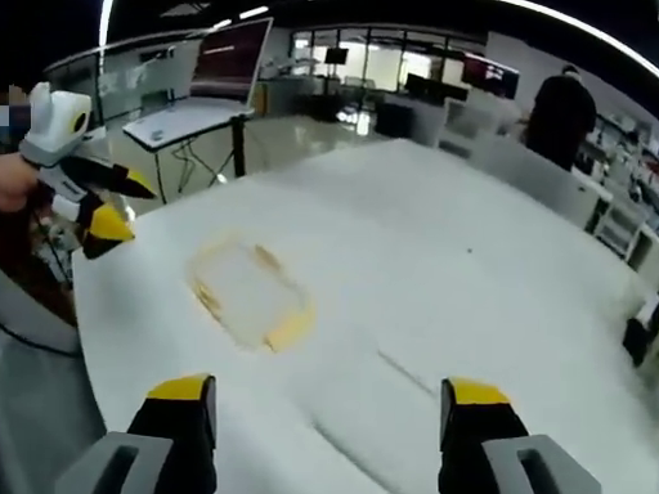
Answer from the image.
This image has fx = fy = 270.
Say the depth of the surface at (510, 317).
Around 33.2 cm.
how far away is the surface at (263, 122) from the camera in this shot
430.2 cm or so.
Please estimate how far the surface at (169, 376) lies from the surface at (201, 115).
Roughly 59.5 cm in a straight line.
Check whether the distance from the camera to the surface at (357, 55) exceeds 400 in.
no
